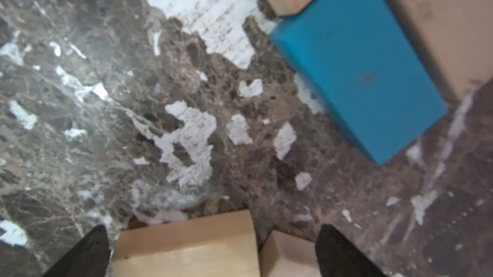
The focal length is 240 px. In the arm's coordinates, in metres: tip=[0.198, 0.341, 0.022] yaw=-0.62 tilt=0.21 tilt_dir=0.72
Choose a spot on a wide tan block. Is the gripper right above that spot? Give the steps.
Wide tan block: at (185, 261)
Going straight down, the gripper lands at: (213, 233)
Error right in the picture ≈ -0.012 m
Error up in the picture ≈ -0.011 m
Picture right, in the arm's axes = (cos(yaw), sin(yaw)) = (cos(-0.62), sin(-0.62)) = (0.814, -0.581)
Picture up, in the arm's axes = (-sin(yaw), cos(yaw)) = (0.581, 0.814)
Move = error right × picture right + error up × picture up = -0.012 × (0.814, -0.581) + (-0.011) × (0.581, 0.814) = (-0.016, -0.002) m
Goal = tip + move = (0.198, 0.341) + (-0.016, -0.002) = (0.182, 0.339) m
Distance to move = √((-0.016)² + (-0.002)²) = 0.016 m
Lined up (within 0.02 m)? 0.016 < 0.02, so yes
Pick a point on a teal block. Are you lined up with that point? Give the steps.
Teal block: at (344, 43)
Going straight down, the gripper lands at: (213, 233)
Error right in the picture ≈ 0.039 m
Error up in the picture ≈ 0.072 m
Picture right, in the arm's axes = (cos(yaw), sin(yaw)) = (cos(-0.62), sin(-0.62)) = (0.814, -0.581)
Picture up, in the arm's axes = (-sin(yaw), cos(yaw)) = (0.581, 0.814)
Move = error right × picture right + error up × picture up = 0.039 × (0.814, -0.581) + 0.072 × (0.581, 0.814) = (0.074, 0.036) m
Goal = tip + move = (0.198, 0.341) + (0.074, 0.036) = (0.272, 0.377) m
Distance to move = √(0.074² + 0.036²) = 0.082 m
Lined up (within 0.02 m)? 0.082 ≥ 0.02, so no
